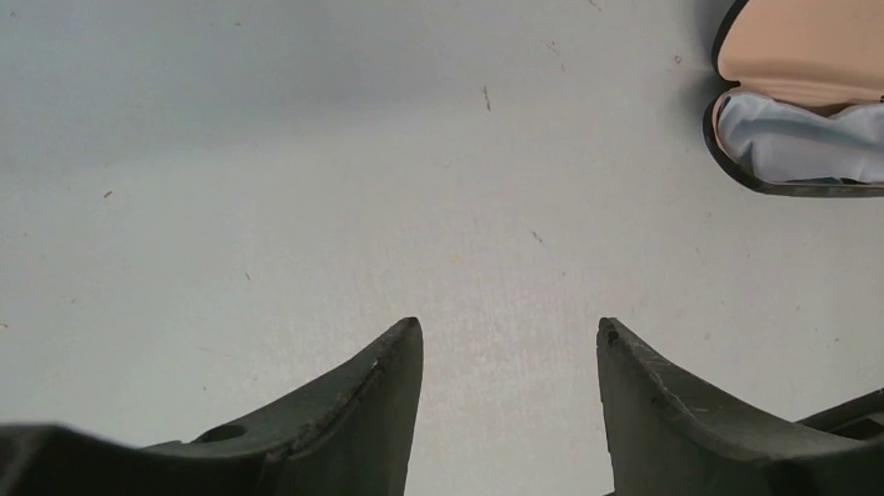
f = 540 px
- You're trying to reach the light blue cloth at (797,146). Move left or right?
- Pretty sure it's right.
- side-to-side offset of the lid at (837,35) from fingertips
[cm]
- Estimate: 17.9 centimeters right.
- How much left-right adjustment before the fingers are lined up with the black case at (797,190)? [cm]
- That's 14.6 centimeters right.
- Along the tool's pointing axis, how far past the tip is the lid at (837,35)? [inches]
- Still 8.0 inches.
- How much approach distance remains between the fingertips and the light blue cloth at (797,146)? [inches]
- Approx. 5.7 inches.
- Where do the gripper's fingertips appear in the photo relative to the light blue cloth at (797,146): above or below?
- In the photo, the gripper's fingertips are below the light blue cloth at (797,146).
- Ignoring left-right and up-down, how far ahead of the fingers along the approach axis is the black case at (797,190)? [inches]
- About 4.8 inches, forward only.
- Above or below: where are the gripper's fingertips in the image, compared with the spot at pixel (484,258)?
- In the image, the gripper's fingertips are below the spot at pixel (484,258).
